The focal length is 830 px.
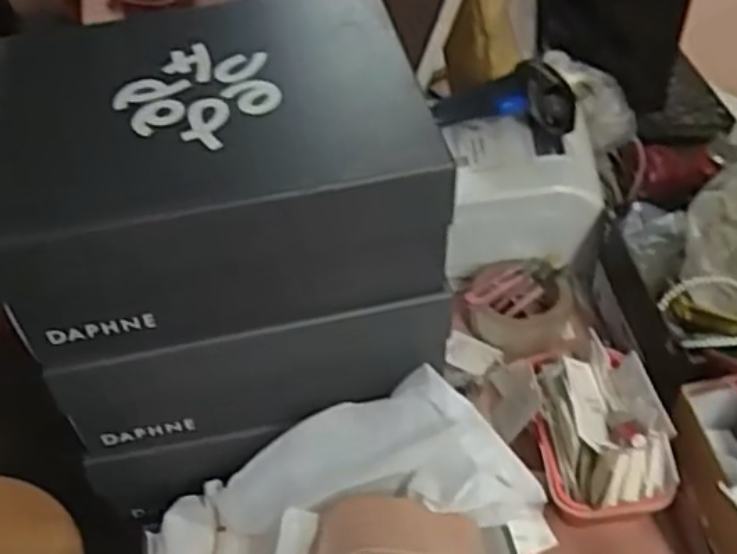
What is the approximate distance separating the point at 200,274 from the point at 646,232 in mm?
470

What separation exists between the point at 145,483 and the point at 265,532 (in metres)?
0.108

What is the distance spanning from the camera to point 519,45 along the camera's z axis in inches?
41.68

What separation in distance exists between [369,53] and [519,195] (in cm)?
28.0

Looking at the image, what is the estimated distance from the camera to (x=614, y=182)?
1.016 metres

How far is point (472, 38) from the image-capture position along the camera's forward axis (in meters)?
0.943

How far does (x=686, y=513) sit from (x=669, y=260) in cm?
26.1

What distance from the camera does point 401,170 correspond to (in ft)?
1.736

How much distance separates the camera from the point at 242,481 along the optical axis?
2.109 ft

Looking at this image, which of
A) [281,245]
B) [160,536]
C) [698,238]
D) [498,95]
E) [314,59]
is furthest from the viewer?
[498,95]

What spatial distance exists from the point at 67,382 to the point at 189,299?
0.360ft

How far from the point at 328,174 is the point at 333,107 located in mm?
69

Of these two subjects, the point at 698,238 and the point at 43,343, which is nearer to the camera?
the point at 43,343

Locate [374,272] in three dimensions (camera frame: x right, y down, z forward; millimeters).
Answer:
(3, -2, 574)

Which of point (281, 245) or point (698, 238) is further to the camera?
point (698, 238)

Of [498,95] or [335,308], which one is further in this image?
[498,95]

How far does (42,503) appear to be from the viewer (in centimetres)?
84.1

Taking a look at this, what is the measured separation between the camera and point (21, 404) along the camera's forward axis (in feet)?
6.928

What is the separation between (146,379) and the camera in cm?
59.2

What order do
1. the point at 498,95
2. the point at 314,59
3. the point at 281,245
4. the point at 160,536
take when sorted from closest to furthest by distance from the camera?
the point at 281,245
the point at 314,59
the point at 160,536
the point at 498,95

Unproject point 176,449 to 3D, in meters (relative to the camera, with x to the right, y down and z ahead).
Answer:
(-0.154, 0.138, 0.652)

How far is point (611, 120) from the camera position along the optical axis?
39.04 inches

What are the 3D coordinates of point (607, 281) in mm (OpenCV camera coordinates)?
(243, 6, 867)
